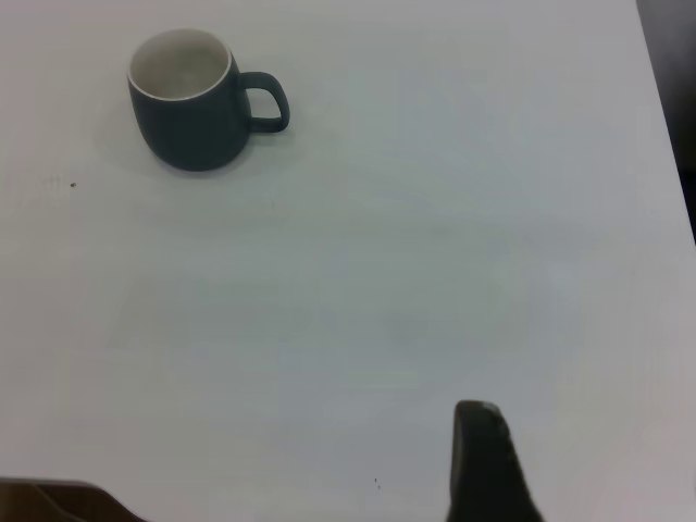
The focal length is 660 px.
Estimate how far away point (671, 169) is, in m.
0.568
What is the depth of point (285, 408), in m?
0.471
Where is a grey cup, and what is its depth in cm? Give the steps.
Location: (194, 103)
Edge pixels: (140, 130), (238, 70)
Size in the image = sqrt((238 - 140)**2 + (130 - 70)**2) = 115 px
Actual size ~ 9.4 cm
Distance = focal length * actual size / size in the image = 660 * 9.4 / 115 = 53.9 cm
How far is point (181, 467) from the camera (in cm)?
45.2
